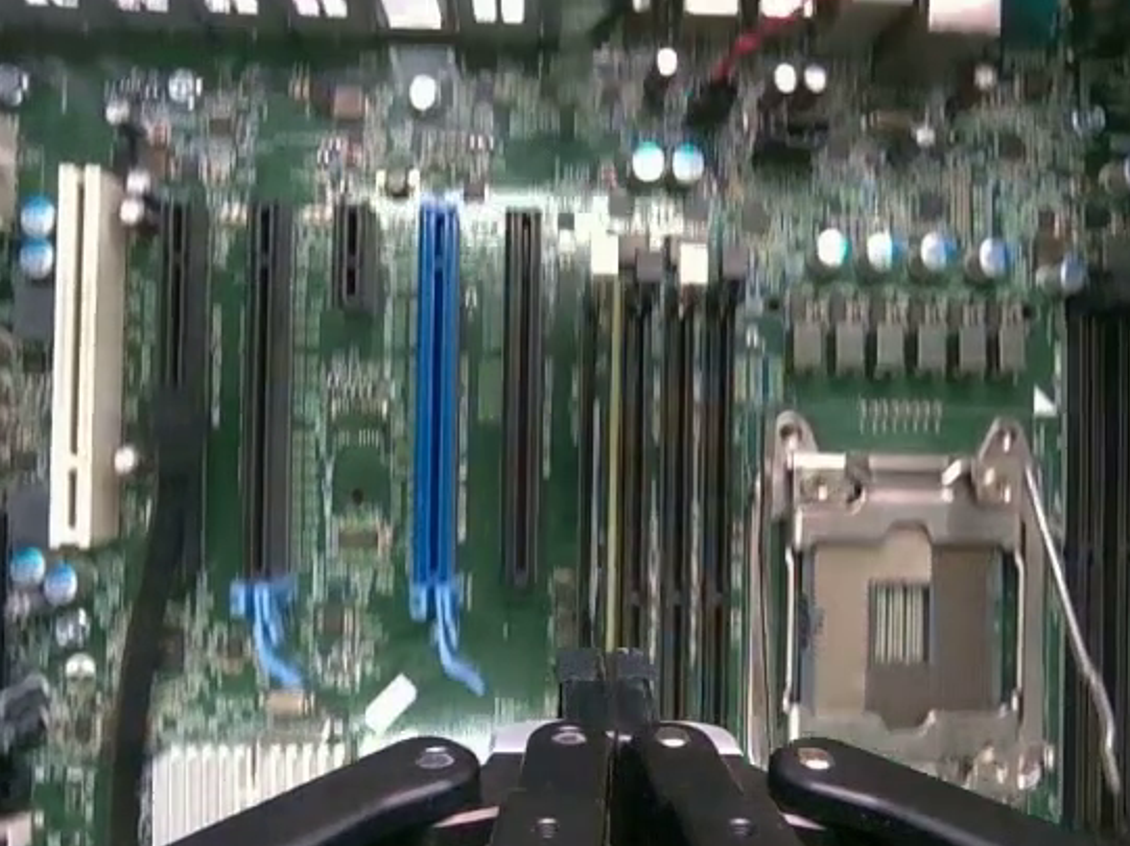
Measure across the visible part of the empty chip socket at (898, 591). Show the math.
Real size ≈ 6.5 cm
Edge pixels: (786, 594), (1038, 589)
Size in the image = √((1038 - 786)² + (594 - 589)²) = 252 px
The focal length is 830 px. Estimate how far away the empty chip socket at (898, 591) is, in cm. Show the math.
Distance = focal length · real size / size in the image = 830 · 6.5 / 252 = 21.4 cm
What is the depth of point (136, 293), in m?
0.200
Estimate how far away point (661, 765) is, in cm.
10.3
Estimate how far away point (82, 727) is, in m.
0.198
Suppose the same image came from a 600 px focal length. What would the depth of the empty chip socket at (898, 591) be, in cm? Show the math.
Distance = focal length · real size / size in the image = 600 · 6.5 / 252 = 15.5 cm
